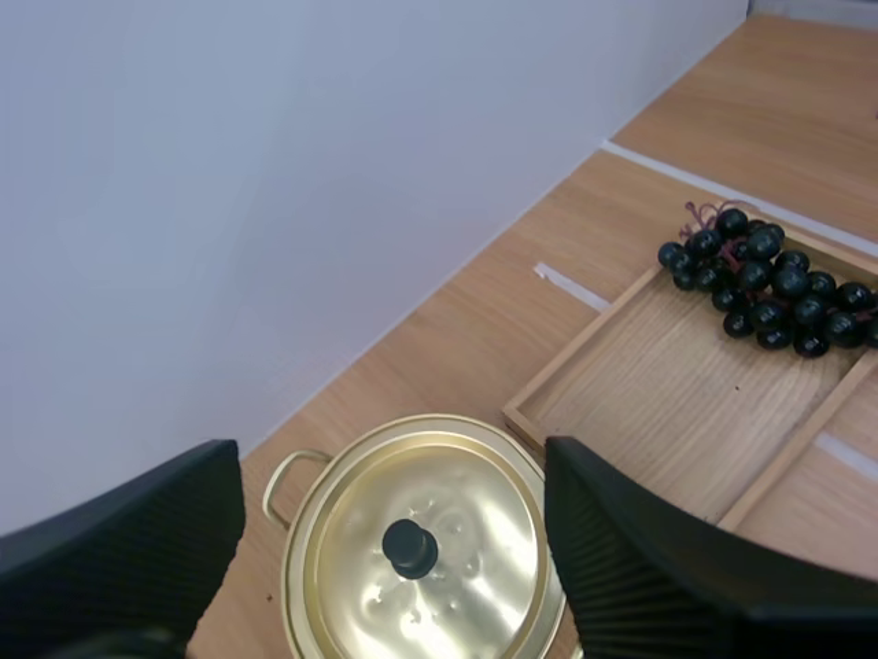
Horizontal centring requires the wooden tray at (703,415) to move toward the left.
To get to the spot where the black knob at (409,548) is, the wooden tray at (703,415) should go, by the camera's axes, 0.197 meters left, 0.054 meters down and 0.088 meters back.
